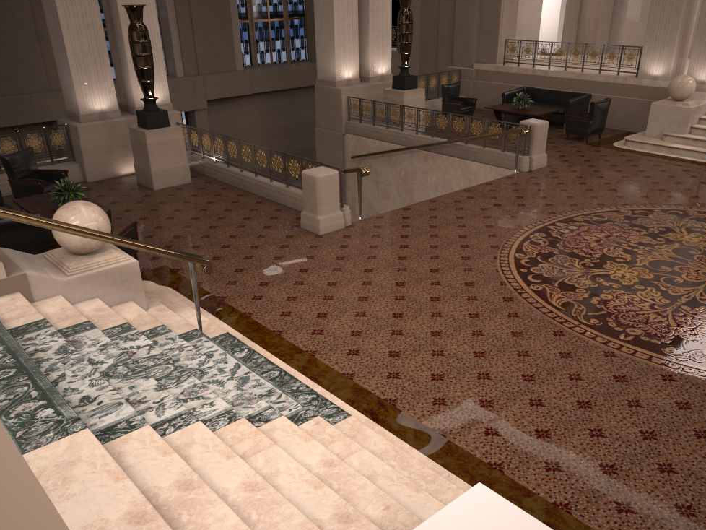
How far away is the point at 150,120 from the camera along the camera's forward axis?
10849 millimetres

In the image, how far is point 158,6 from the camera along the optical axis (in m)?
19.2

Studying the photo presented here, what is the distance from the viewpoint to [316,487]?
340 centimetres

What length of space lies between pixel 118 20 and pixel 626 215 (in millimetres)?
9067

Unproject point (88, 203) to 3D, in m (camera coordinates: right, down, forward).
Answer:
(-2.38, -0.54, 5.85)

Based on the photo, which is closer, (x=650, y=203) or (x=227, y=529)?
(x=227, y=529)

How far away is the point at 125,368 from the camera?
437 centimetres

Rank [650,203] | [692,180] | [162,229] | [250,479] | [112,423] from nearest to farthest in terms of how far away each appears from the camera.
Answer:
[250,479] → [112,423] → [162,229] → [650,203] → [692,180]

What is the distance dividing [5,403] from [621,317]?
217 inches

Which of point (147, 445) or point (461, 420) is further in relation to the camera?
point (461, 420)

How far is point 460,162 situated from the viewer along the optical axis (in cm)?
1268

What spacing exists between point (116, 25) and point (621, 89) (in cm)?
1060

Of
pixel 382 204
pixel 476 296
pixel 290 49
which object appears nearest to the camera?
pixel 476 296

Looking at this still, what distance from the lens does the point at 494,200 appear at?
10126 millimetres

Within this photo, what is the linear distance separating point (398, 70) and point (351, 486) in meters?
18.2

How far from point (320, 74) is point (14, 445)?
1327 centimetres

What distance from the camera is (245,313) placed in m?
6.69

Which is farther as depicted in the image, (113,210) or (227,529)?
(113,210)

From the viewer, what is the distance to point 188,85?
63.8 feet

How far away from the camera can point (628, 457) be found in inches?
174

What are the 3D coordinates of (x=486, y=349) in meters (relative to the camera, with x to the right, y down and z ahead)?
(1.24, 0.79, 5.87)

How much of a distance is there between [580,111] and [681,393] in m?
11.2

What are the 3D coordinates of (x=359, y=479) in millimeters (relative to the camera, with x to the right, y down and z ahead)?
(36, 1258, 3638)
